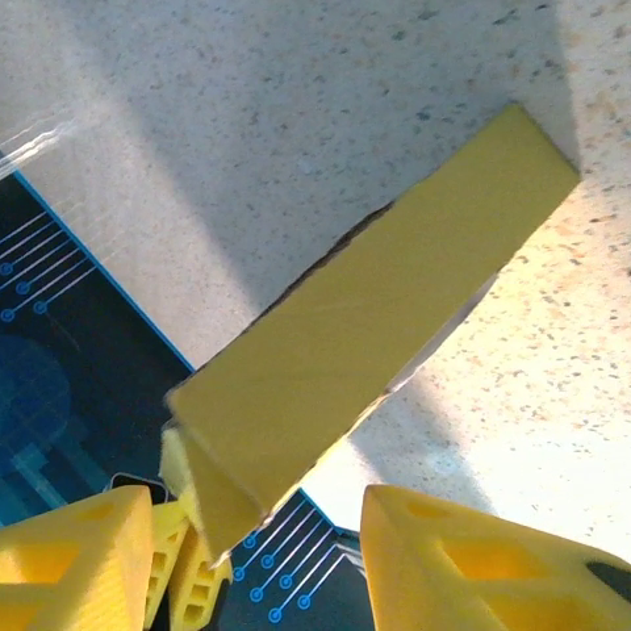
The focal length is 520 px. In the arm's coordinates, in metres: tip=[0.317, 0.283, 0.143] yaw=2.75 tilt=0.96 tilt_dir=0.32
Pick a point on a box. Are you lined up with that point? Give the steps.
Box: pixel (379, 329)
Where the gripper would land if it went straight down: (606, 160)
Gap right in the picture ~ -0.009 m
Gap up in the picture ~ -0.004 m
Picture right, in the arm's axes = (cos(yaw), sin(yaw)) = (cos(2.75), sin(2.75)) = (-0.924, 0.382)
Picture up, in the arm's axes = (-sin(yaw), cos(yaw)) = (-0.382, -0.924)
Move = gap right * picture right + gap up * picture up = -0.009 * (-0.924, 0.382) + (-0.004) * (-0.382, -0.924) = (0.010, 0.000) m
Goal = tip + move = (0.317, 0.283) + (0.010, 0.000) = (0.327, 0.283) m
Length of the move = sqrt(0.010**2 + 0.000**2) = 0.010 m
Lined up (within 0.02 m)? 0.010 < 0.02, so yes
